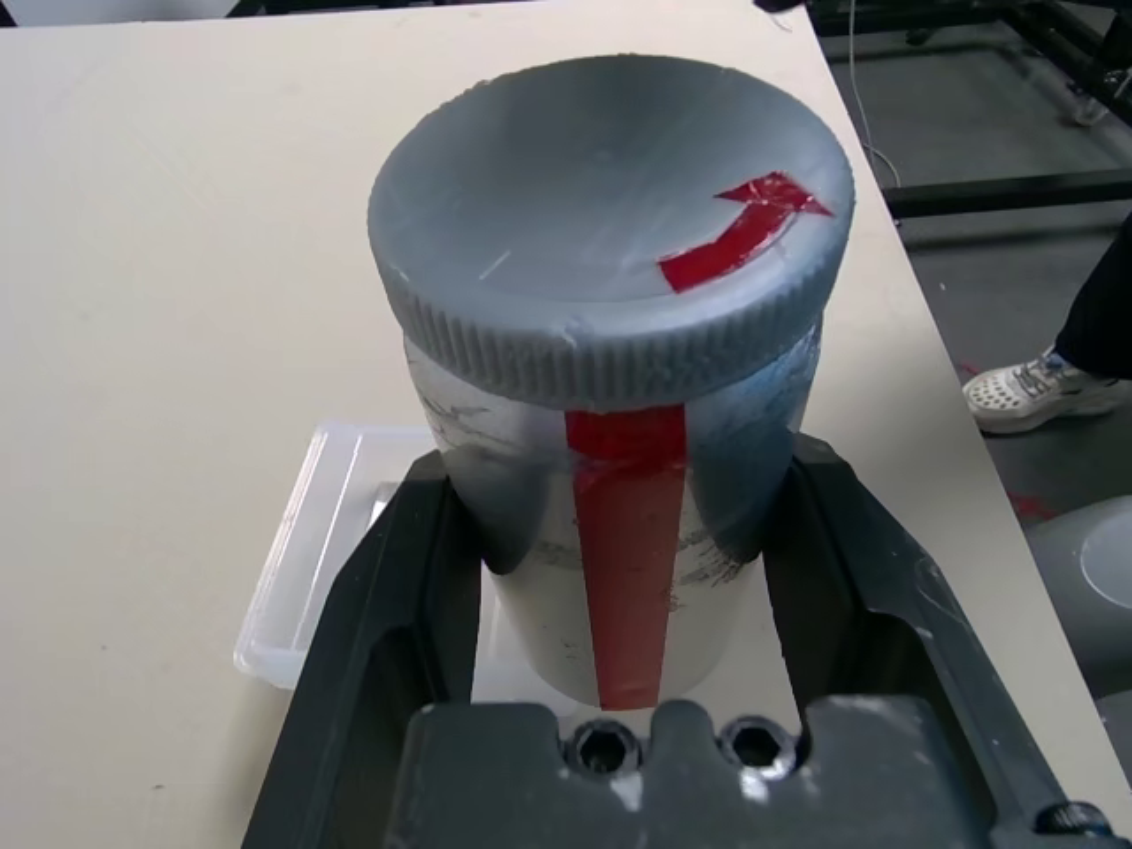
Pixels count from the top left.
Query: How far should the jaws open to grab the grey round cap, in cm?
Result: 4.7 cm
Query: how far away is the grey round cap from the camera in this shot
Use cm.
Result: 6.7 cm
